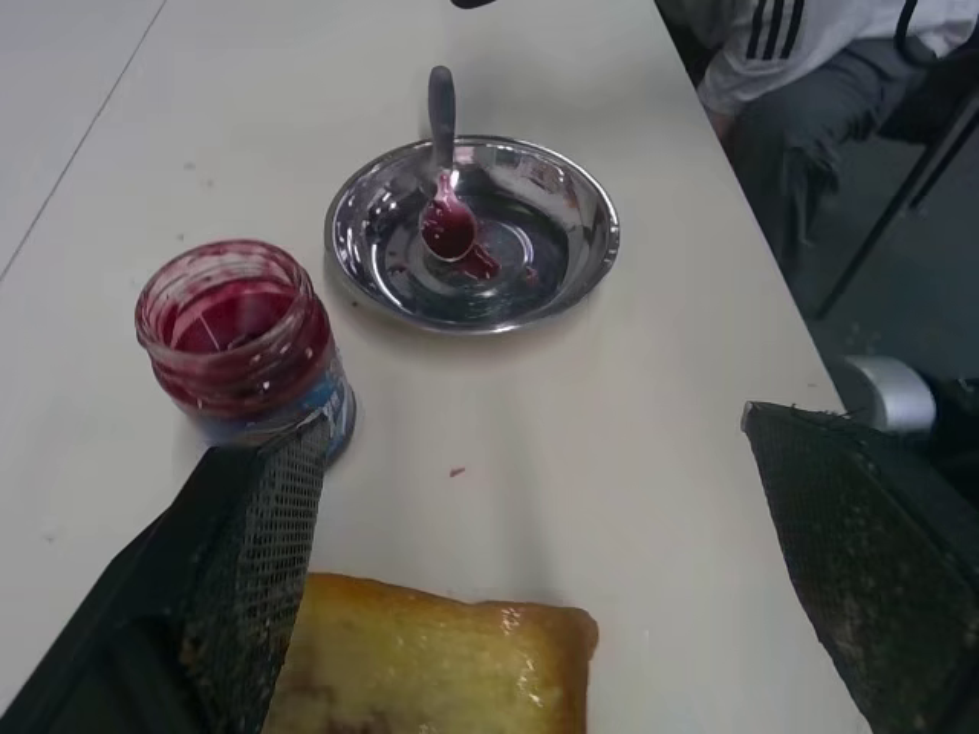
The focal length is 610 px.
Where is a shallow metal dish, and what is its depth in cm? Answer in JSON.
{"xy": [545, 214], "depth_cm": 32.3}
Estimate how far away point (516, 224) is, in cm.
32.1
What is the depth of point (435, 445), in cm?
24.9
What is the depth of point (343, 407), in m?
0.232
